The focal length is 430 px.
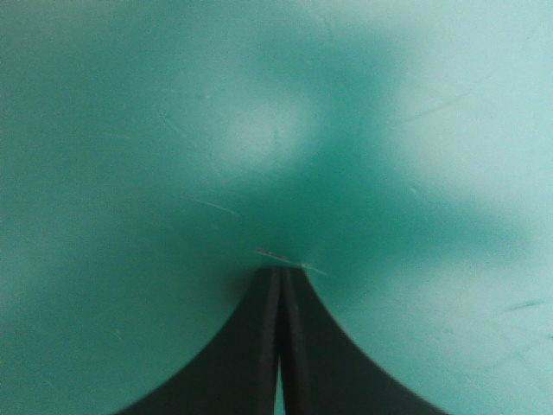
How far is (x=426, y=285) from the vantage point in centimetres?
11.3

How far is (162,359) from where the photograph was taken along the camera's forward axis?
0.127 m

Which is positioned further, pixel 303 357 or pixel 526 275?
pixel 526 275

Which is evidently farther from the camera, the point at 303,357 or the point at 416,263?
the point at 416,263

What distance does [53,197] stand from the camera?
0.117 m

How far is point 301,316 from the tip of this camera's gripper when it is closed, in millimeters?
32

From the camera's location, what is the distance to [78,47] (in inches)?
4.15

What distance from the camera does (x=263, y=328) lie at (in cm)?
8.7

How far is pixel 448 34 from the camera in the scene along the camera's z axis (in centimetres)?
9.6

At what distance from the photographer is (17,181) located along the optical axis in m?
0.117

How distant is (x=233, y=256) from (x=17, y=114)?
2.65 inches

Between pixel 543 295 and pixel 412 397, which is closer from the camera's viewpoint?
pixel 412 397

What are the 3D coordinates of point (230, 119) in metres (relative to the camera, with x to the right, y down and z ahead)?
(-0.011, -0.017, 0.106)

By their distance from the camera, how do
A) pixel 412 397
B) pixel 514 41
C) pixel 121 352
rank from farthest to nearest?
pixel 121 352 → pixel 514 41 → pixel 412 397

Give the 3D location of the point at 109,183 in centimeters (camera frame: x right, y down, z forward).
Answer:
(-4.4, -0.1, 11.4)

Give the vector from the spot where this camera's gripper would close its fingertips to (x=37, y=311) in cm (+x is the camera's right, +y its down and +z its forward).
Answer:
(-7.1, 0.4, 0.4)

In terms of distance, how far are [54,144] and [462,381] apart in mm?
127

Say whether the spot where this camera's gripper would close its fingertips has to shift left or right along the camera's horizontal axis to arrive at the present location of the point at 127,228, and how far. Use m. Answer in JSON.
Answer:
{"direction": "left", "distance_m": 0.042}

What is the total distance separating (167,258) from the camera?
0.390 feet

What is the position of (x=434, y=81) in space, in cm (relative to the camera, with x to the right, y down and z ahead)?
(3.7, -2.4, 9.9)

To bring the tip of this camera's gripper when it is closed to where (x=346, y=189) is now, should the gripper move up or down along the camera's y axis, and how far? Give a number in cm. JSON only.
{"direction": "up", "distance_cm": 3.2}

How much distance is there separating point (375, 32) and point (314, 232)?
2.00 inches

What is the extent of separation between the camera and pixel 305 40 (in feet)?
0.327

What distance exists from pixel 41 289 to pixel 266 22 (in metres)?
0.098

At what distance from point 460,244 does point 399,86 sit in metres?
0.043

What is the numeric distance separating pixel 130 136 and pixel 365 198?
0.062 m

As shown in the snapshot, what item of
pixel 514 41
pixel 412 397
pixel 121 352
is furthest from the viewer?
pixel 121 352
